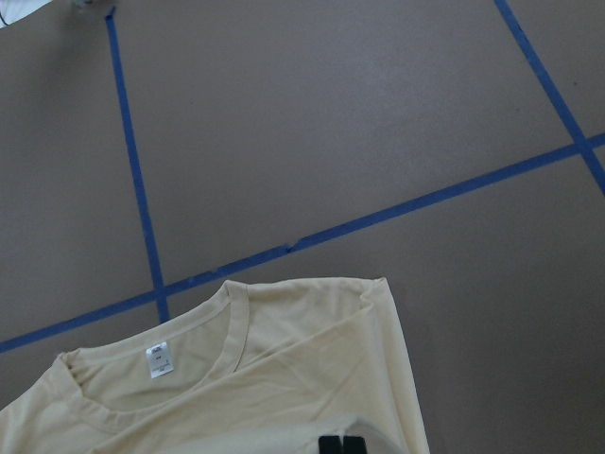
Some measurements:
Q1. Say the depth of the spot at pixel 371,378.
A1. 34.8 cm

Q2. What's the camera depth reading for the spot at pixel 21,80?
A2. 52.0 cm

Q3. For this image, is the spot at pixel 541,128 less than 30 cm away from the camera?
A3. no

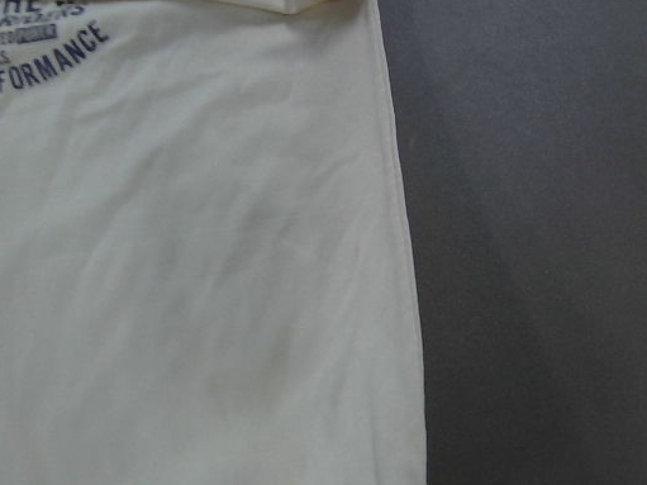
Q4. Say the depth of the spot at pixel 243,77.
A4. 26.1 cm

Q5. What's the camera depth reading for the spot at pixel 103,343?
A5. 24.0 cm

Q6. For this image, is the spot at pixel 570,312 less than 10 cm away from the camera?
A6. no

